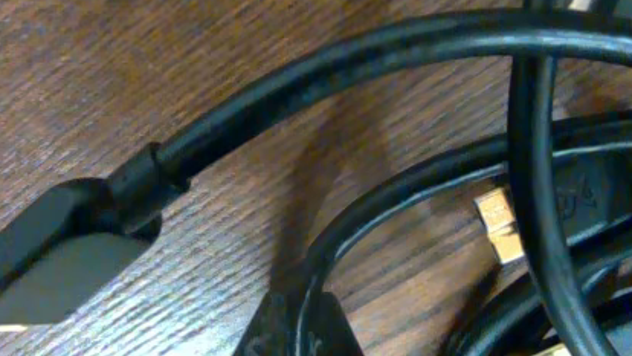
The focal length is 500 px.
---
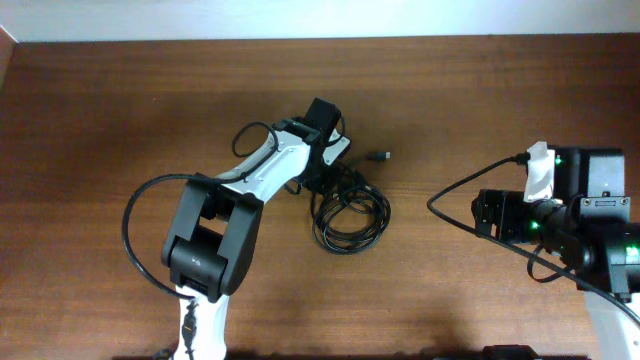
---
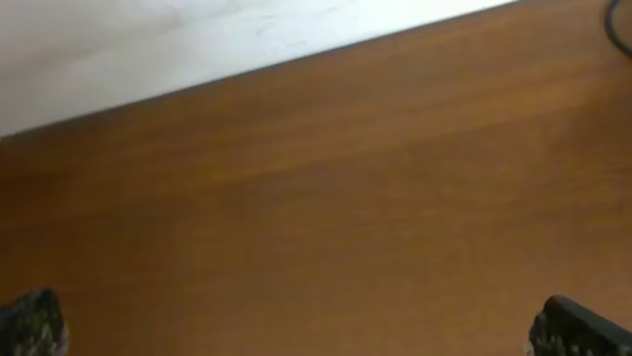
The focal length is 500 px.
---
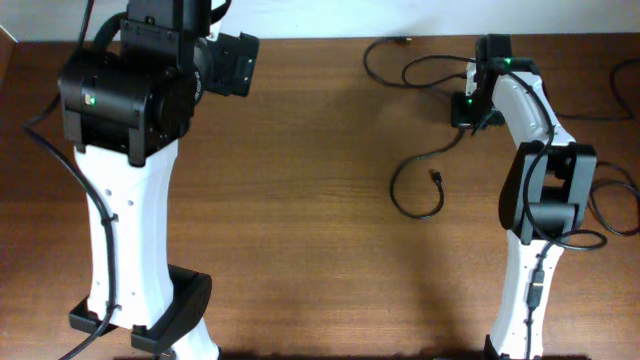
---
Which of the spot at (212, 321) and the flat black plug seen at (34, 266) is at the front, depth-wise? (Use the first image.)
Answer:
The flat black plug seen at (34, 266).
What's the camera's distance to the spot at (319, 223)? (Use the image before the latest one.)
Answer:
About 22.6 in.
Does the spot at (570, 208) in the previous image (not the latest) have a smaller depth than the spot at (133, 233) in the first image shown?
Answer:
No.
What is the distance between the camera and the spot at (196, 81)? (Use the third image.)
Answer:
About 27.2 in.
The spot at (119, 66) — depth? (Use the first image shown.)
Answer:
About 3.3 in.
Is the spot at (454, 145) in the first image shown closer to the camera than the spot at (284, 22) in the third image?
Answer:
Yes.
